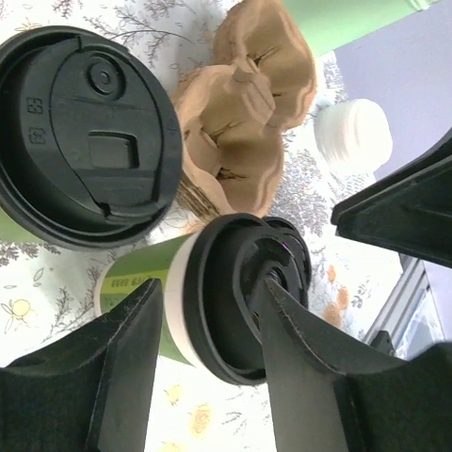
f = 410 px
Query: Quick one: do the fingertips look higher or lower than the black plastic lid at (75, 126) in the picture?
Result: lower
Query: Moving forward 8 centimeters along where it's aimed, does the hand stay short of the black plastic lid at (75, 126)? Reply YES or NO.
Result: NO
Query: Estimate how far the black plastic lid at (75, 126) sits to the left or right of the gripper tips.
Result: 49 millimeters left
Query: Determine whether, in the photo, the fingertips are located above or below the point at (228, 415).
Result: above
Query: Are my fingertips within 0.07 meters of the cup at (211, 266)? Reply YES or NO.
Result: YES
